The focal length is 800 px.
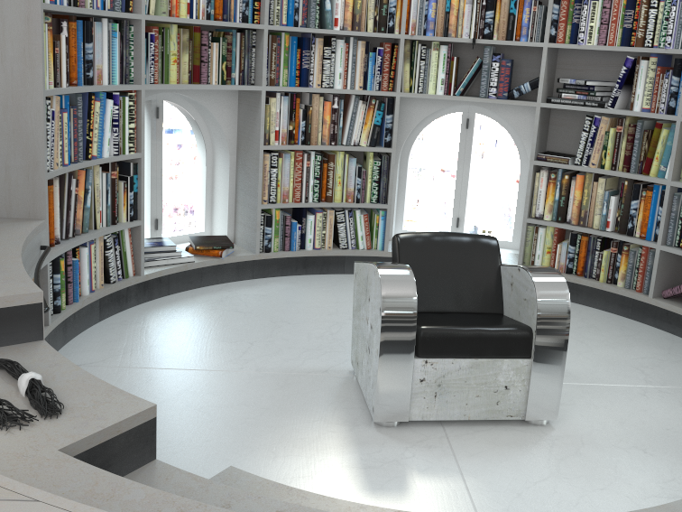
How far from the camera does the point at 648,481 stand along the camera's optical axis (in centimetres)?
310

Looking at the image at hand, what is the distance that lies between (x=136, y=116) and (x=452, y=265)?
2.00 meters

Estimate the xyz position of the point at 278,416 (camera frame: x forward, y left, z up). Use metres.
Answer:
(3.44, 0.27, -0.69)

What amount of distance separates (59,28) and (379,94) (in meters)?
2.24

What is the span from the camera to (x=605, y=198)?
5.09 meters

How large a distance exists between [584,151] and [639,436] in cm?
225

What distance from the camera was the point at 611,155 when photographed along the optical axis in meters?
5.05

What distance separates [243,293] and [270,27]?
1684mm

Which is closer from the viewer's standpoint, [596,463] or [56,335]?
[596,463]

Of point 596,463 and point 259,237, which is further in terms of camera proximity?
point 259,237

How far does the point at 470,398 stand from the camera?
341 centimetres

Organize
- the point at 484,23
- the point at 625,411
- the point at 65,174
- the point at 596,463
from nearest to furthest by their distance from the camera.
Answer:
1. the point at 596,463
2. the point at 625,411
3. the point at 65,174
4. the point at 484,23

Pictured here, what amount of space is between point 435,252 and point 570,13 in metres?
2.22

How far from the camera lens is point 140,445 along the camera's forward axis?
228 cm

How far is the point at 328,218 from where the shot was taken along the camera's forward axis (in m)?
5.55

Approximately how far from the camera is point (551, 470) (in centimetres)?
314

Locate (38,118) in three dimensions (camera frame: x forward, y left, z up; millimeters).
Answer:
(3582, 1362, 617)

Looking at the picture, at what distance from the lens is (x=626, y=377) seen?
4.12m

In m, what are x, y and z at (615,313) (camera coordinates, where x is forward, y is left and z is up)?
(5.14, -1.76, -0.37)

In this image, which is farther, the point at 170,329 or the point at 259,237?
the point at 259,237

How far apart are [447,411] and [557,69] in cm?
296

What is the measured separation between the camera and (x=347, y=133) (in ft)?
17.8

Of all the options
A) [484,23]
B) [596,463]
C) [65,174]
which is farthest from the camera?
[484,23]
